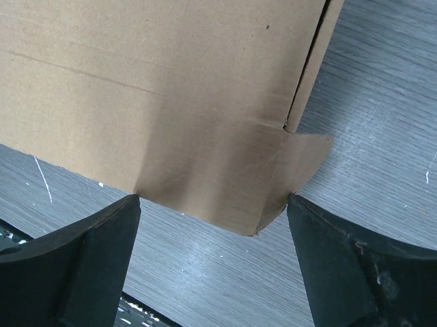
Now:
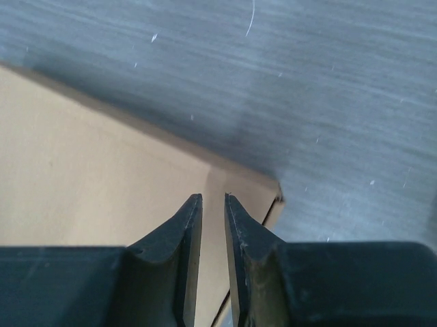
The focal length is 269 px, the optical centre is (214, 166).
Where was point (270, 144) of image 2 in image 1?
out of view
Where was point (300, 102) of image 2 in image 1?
out of view
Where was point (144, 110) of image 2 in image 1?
out of view
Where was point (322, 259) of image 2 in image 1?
on the gripper
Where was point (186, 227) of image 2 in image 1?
on the gripper
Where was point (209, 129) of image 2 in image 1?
out of view
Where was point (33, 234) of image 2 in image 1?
out of view
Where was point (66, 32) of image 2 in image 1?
out of view
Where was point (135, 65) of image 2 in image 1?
out of view
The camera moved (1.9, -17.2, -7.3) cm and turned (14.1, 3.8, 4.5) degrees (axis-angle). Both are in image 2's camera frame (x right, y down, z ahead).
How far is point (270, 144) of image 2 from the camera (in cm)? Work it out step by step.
Match in image 1: out of view, so can't triangulate
Estimated depth ≈ 22.1 cm
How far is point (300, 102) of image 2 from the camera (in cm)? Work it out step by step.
Match in image 1: out of view, so can't triangulate
Estimated depth ≈ 21.2 cm
